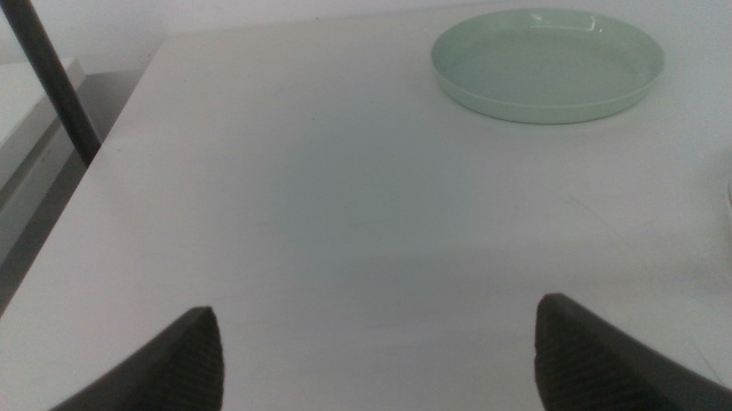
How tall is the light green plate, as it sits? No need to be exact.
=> about 15 mm
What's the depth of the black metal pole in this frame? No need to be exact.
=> about 354 mm
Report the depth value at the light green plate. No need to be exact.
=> about 456 mm
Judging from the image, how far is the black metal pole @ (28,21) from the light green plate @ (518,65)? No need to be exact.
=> about 378 mm
